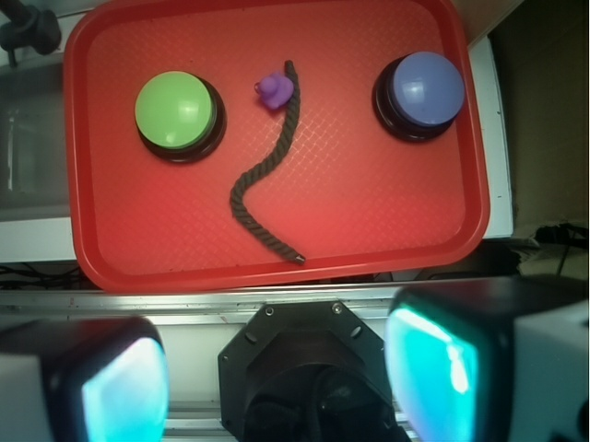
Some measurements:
So how far away from us is the purple dome button in this picture? Give it in inches. Digits only.
10.7
Find the distance between point column 390, row 38 and the camera. Give it in inches. Digits only.
12.2
Give the pixel coordinates of the green button.
column 175, row 108
